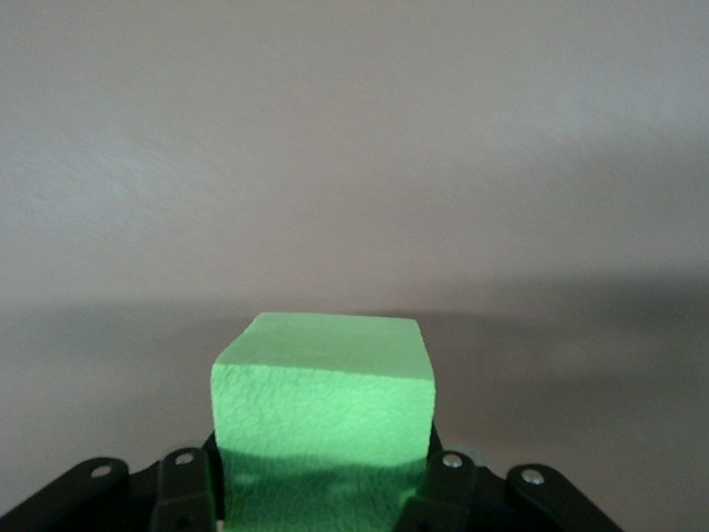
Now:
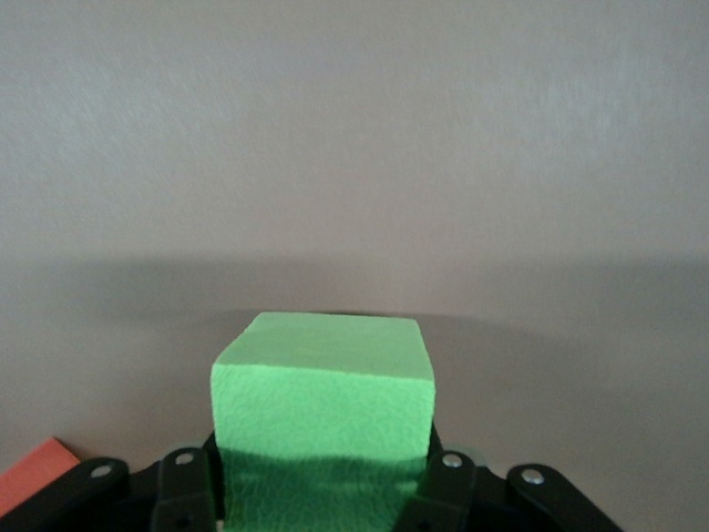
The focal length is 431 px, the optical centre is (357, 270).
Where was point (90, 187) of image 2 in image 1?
hidden
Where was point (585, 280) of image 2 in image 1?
out of view
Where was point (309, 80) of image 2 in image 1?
[548, 258]
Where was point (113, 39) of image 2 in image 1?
[387, 230]
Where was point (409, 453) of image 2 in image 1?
moved
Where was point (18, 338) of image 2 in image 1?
hidden
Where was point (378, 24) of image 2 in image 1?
[602, 216]
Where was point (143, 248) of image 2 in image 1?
hidden
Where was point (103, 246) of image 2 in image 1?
hidden
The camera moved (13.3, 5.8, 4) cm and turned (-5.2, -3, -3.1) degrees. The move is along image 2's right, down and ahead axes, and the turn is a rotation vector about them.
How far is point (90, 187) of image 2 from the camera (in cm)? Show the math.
Match in image 1: hidden, so can't triangulate
Estimated depth: about 19.3 cm
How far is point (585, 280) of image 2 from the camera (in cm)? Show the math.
Match in image 1: out of view, so can't triangulate
Estimated depth: about 18.4 cm
